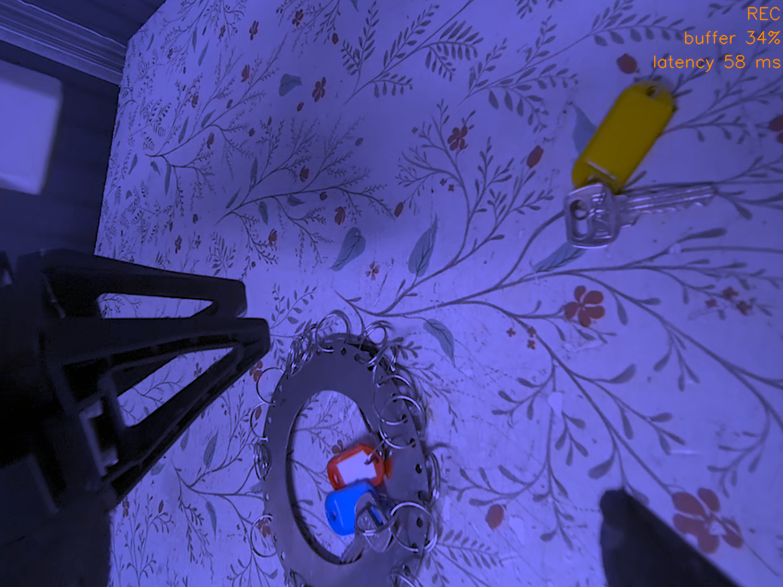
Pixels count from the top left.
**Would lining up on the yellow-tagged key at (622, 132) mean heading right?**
Yes.

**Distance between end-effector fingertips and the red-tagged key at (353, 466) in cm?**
19.3 cm.

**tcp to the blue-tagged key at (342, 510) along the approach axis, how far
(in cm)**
11.9 cm.

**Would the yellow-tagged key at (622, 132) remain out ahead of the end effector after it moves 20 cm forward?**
No.

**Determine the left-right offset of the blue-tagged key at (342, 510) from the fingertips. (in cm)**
Left: 0.6 cm.

